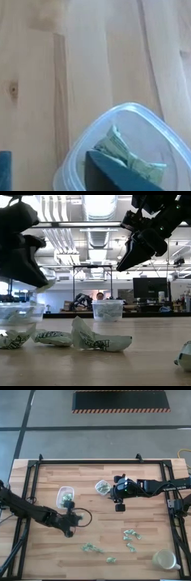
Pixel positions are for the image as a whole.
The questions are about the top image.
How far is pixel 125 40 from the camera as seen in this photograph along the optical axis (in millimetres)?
346

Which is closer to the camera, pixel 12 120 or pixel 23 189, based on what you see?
pixel 23 189

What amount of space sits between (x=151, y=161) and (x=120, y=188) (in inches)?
6.75

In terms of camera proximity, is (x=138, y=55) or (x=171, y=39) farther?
(x=171, y=39)

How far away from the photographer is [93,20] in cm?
33.7

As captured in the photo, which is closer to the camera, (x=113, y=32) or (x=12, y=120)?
(x=12, y=120)

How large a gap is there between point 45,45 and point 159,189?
231 millimetres

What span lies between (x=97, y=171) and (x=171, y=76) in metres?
0.269

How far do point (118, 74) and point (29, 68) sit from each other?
0.089 metres

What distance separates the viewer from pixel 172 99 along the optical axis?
33.7 cm

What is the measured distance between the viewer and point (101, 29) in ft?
1.106

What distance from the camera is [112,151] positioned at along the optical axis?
23.8 centimetres

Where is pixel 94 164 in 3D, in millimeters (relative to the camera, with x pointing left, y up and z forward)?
(1, -21, 99)

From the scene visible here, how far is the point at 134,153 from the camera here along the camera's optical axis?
9.81 inches

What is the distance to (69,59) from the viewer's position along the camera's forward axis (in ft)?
0.984

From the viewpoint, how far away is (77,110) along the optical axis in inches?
10.93

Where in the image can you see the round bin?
(161,147)

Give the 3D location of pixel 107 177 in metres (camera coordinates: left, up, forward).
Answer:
(-0.003, -0.022, 0.089)
